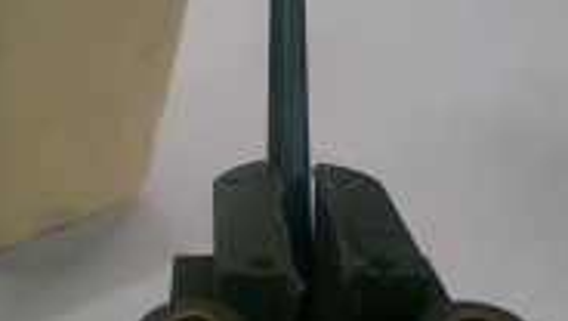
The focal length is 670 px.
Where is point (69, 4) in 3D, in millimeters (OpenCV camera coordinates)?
(-53, -38, 165)

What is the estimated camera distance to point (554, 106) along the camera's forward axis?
398 mm

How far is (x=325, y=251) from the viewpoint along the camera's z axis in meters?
0.092

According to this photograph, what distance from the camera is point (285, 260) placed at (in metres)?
0.081

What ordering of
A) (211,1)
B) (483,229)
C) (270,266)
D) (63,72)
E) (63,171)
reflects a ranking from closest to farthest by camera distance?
(270,266) → (63,72) → (63,171) → (483,229) → (211,1)

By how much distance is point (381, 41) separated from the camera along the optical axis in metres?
0.399

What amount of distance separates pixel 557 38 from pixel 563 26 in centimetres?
2.2

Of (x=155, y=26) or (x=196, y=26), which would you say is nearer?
(x=155, y=26)

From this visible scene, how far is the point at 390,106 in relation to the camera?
0.350 metres

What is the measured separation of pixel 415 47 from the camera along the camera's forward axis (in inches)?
15.86

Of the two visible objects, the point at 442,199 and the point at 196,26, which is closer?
the point at 442,199

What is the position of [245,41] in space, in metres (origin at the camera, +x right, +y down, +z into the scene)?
(-0.021, -0.062, 0.358)

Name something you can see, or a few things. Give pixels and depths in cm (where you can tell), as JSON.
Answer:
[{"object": "pencil", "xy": [285, 32]}, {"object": "cream square cup", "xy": [10, 32], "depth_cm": 15.8}]

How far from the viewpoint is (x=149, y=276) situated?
0.226 metres

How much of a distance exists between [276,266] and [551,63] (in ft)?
1.313

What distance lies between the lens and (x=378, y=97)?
353 mm

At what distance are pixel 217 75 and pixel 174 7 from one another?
0.438 ft

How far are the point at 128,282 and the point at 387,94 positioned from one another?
0.189 m
